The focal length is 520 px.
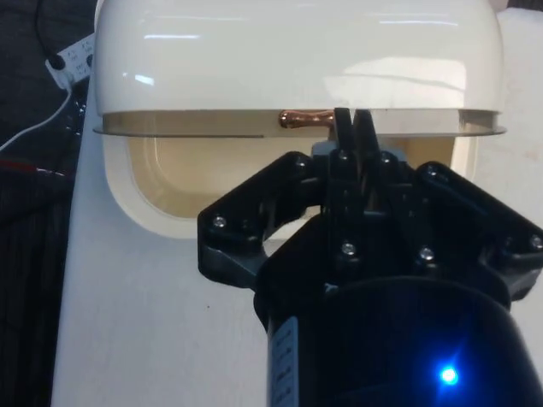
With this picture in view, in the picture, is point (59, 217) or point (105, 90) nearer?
point (105, 90)

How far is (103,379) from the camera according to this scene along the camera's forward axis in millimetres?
686

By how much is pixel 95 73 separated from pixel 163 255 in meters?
0.324

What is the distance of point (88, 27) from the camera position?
1.356 metres

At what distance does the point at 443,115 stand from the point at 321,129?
0.086 metres

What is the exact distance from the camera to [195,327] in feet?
2.220

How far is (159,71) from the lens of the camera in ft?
1.165

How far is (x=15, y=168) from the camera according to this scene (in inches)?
55.25

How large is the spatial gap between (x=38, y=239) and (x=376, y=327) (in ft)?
4.506

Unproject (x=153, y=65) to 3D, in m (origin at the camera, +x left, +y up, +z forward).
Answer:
(0.080, 0.093, 0.355)

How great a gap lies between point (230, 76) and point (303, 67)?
5.0 cm

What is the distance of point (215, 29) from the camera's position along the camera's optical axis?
35.5cm

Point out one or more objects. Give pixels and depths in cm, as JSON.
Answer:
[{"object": "white power strip", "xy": [72, 58], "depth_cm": 135.2}, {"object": "copper handle", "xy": [301, 119], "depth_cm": 35.8}]

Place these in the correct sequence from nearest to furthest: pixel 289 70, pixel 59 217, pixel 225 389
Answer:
1. pixel 289 70
2. pixel 225 389
3. pixel 59 217

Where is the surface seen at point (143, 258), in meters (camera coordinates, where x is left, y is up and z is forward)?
(0.163, -0.070, 0.664)

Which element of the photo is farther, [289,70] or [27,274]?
[27,274]

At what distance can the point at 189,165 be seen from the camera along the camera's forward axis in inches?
25.14

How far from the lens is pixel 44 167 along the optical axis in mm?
1404
